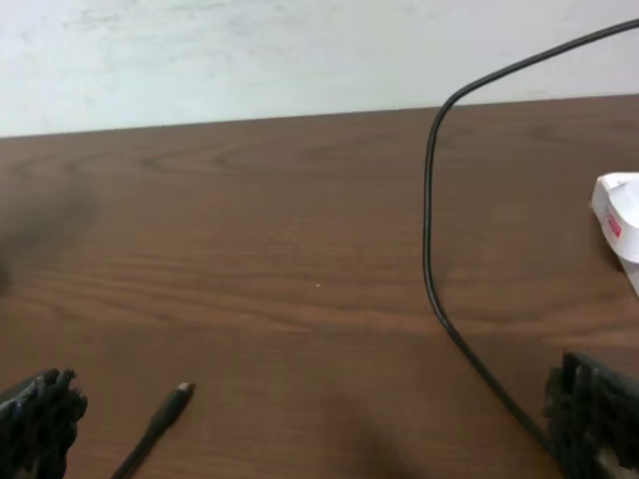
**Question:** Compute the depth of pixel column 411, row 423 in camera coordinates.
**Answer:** approximately 25.2 centimeters

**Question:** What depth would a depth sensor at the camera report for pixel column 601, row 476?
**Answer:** approximately 7.8 centimeters

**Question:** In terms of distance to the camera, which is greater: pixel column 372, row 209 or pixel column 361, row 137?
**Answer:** pixel column 361, row 137

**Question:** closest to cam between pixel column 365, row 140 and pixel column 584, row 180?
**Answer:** pixel column 584, row 180

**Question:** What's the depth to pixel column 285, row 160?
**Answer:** approximately 50.4 centimeters

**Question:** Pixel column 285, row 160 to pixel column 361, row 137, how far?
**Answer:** approximately 8.7 centimeters

